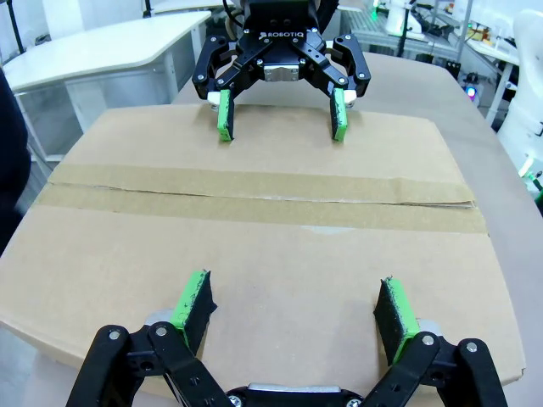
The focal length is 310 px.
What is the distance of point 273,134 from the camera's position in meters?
0.25

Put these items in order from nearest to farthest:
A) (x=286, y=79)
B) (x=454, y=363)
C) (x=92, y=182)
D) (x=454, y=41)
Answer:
1. (x=454, y=363)
2. (x=92, y=182)
3. (x=286, y=79)
4. (x=454, y=41)

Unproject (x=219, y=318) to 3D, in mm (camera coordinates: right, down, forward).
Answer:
(-26, 55, 144)

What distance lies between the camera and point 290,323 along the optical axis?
0.457 feet

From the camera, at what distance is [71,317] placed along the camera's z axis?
0.444 feet

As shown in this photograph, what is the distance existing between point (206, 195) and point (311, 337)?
0.391 ft

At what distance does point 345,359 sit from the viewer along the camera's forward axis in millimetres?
125

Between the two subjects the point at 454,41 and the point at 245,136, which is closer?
the point at 245,136

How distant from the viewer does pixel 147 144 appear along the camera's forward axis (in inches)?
9.92

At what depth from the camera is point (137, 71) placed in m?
0.90

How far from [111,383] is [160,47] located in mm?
904

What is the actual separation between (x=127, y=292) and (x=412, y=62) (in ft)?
2.55

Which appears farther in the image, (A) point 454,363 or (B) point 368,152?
(B) point 368,152

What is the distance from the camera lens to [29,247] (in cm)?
16.7

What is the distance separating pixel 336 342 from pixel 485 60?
74.70 inches

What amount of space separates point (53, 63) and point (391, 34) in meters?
1.50

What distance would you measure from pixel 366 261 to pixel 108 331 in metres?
0.14

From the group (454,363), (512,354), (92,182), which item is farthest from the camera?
(92,182)

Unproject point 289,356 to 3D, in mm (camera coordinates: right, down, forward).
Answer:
(8, 67, 127)

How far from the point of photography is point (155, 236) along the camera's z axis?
0.592 ft

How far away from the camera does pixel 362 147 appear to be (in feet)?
0.78

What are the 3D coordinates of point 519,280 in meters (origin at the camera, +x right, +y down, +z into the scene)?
(0.280, 0.081, 0.259)

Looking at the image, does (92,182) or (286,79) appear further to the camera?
(286,79)
